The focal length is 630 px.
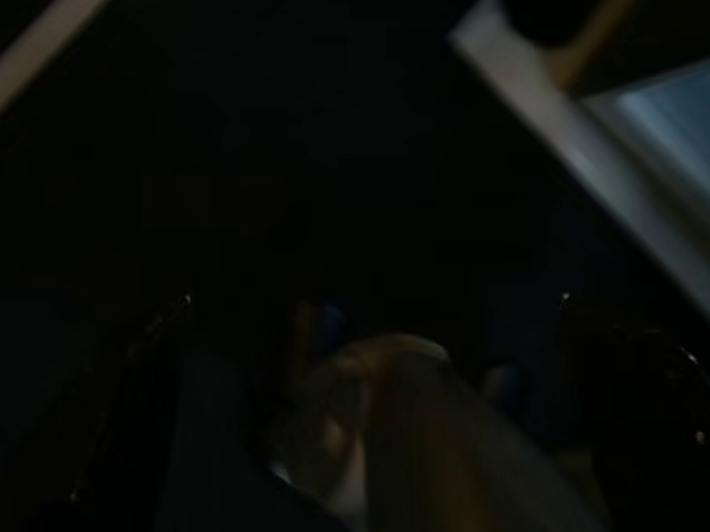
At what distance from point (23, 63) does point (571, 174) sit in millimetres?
623

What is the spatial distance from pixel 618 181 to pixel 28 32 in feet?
2.24

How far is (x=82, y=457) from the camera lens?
6.9cm

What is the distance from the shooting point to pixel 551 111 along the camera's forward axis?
0.72m

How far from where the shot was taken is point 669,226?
2.455 ft

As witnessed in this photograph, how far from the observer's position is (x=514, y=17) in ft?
2.32

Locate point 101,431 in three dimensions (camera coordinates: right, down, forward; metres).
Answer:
(-0.029, 0.019, 0.071)

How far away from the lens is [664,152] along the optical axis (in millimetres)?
663

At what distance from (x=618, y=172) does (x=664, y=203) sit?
6.3 centimetres

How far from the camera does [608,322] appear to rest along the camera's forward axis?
95 millimetres

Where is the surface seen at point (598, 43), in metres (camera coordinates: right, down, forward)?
(0.271, -0.248, 0.684)

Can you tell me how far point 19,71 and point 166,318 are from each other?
668mm

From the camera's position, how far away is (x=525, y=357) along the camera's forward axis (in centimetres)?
74.5

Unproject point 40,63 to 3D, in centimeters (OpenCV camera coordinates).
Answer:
(-33.1, -21.4, 63.7)

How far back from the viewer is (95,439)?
71 millimetres

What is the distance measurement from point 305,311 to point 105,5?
39.3 cm

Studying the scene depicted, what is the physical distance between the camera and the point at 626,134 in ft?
2.19
